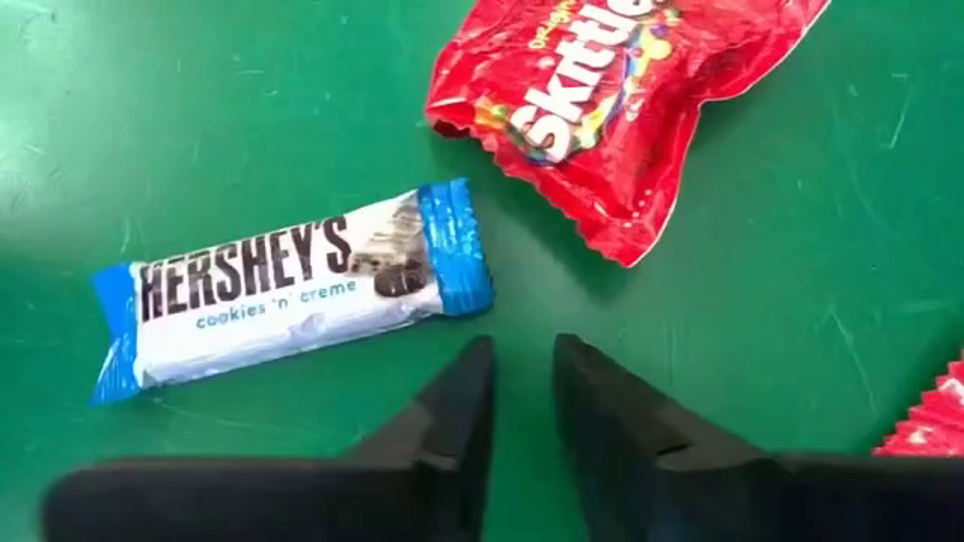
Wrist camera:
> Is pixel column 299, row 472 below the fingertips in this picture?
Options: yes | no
yes
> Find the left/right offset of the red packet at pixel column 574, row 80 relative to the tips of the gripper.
right: 0.9cm
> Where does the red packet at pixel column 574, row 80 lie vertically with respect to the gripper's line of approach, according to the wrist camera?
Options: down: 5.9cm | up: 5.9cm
up: 5.9cm
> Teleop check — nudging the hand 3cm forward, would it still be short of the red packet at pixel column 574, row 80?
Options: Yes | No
No
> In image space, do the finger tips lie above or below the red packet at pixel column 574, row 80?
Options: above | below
below
